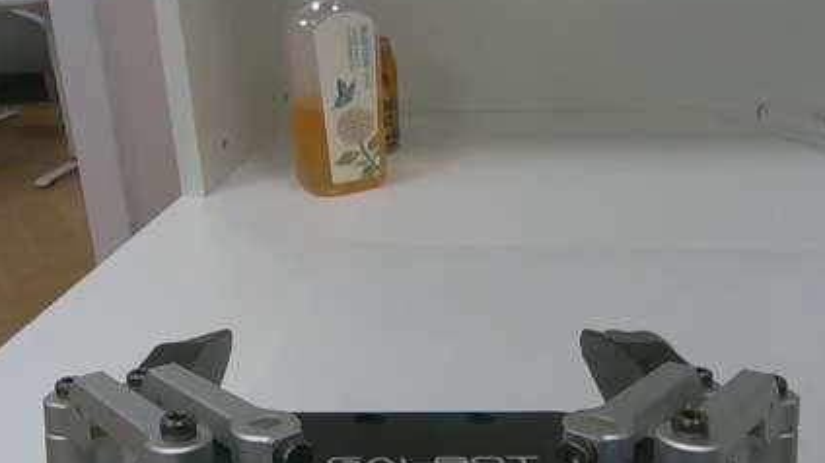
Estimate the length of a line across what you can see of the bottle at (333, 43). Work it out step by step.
Actual size ≈ 6.1 cm
Edges: (288, 47), (377, 40)
Size in the image = √((377 − 288)² + (47 − 40)²) = 89 px
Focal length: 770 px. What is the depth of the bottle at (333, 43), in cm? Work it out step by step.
Depth = focal length × actual size ÷ size in the image = 770 × 6.1 ÷ 89 = 52.8 cm
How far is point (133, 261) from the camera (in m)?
0.460
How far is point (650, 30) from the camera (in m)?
0.688
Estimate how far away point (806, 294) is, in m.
0.358
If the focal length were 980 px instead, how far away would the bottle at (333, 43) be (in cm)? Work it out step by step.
Depth = focal length × actual size ÷ size in the image = 980 × 6.1 ÷ 89 = 67.2 cm
